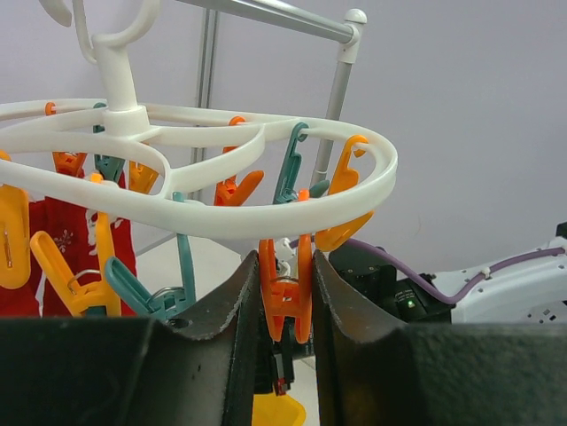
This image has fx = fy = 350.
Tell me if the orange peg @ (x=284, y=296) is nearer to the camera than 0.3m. yes
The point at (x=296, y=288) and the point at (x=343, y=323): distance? 0.070m
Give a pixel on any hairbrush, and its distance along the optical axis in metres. No hairbrush in view, so I can't say.
